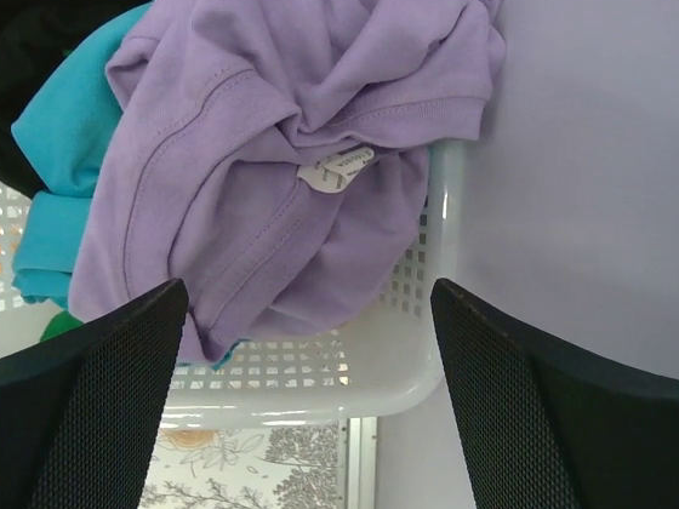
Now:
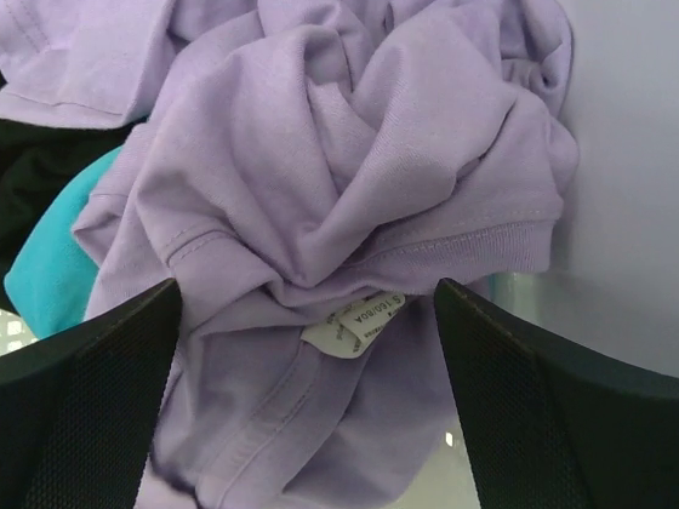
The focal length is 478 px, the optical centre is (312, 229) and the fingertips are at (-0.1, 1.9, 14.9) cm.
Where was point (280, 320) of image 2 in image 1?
[288, 156]
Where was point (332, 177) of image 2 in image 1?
[331, 45]
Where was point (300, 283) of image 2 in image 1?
[302, 128]
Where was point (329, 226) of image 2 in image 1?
[333, 78]
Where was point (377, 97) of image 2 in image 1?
out of view
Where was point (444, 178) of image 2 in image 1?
[418, 49]
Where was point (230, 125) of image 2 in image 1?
out of view
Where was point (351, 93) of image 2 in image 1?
out of view
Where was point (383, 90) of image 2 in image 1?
out of view
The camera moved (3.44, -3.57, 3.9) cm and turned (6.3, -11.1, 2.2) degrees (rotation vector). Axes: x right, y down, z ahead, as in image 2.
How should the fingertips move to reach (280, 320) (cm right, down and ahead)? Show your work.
Same point in image 1: (288, 156)
Lens distortion: small
Without the rotation = (288, 156) rotated by (-6.3, 11.1, -2.2) degrees = (379, 208)
Disparity in y = 208 - 320 = -112 px
Pixels from centre = 208 - 229 = -21 px
Depth = (focal length · move down - pixels from centre · move ahead) / disparity = (478 · (-3.57) - (-21) · 3.9) / (-112) = (-1706.46 - (-81.9)) / (-112) = -1624.56 / (-112) = 14.5 cm
Right of the camera = (x - centre x) · depth / focal length = (280 - 312) · 14.5 / 478 = -1.0 cm
Down from the camera = (y - centre y) · depth / focal length = (320 - 229) · 14.5 / 478 = 2.8 cm
Offset = (right, down, depth) - fingertips = (-1.0, 2.8, 14.5) - (-0.1, 1.9, 14.9) = (-0.9, 0.9, -0.4) cm
Would closing now pinch that exact spot? yes
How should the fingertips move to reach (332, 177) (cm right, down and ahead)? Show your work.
Same point in image 1: (331, 45)
Lens distortion: small
Without the rotation = (331, 45) rotated by (-6.3, 11.1, -2.2) degrees = (417, 97)
Disparity in x = 417 - 332 = 85 px
Pixels from centre = 417 - 312 = 105 px
Depth = (focal length · move right - pixels from centre · move ahead) / disparity = (478 · 3.44 - 105 · 3.9) / 85 = (1644.32 - 409.5) / 85 = 1234.82 / 85 = 14.5 cm
Right of the camera = (x - centre x) · depth / focal length = (332 - 312) · 14.5 / 478 = 0.6 cm
Down from the camera = (y - centre y) · depth / focal length = (177 - 229) · 14.5 / 478 = -1.6 cm
Offset = (right, down, depth) - fingertips = (0.6, -1.6, 14.5) - (-0.1, 1.9, 14.9) = (0.7, -3.5, -0.4) cm
Would closing now pinch that exact spot? no
